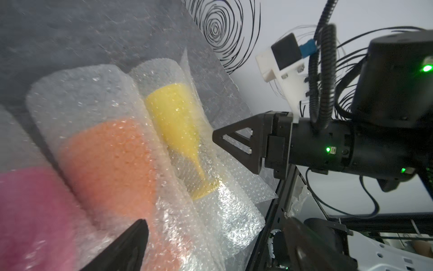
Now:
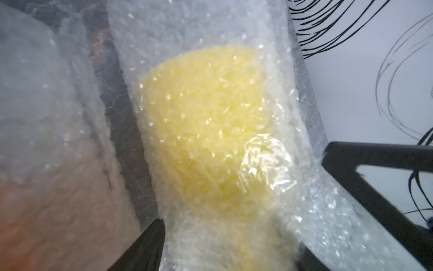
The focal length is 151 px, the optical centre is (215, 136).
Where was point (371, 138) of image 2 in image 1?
[277, 106]
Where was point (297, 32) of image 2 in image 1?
[221, 59]
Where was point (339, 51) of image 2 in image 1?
[245, 62]
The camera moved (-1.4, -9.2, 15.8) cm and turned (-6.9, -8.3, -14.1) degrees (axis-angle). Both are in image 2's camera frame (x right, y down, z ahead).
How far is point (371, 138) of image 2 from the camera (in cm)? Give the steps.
In image 1: (277, 106)
Lens distortion: small
Without the rotation = (277, 106) rotated by (6.9, 8.3, 14.1) degrees = (315, 104)
Disparity in x = 315 − 371 = -56 px
Pixels from centre = 315 − 215 = 100 px
Depth = (focal length × move right − pixels from centre × move ahead) / disparity = (151 × (-1.4) − 100 × 15.8) / (-56) = (-211.4 − 1580) / (-56) = -1791.4 / (-56) = 32.0 cm
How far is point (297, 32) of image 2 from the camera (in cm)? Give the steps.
In image 1: (221, 59)
Lens distortion: small, but non-square pixels can throw off triangulation
Depth ≈ 33.8 cm
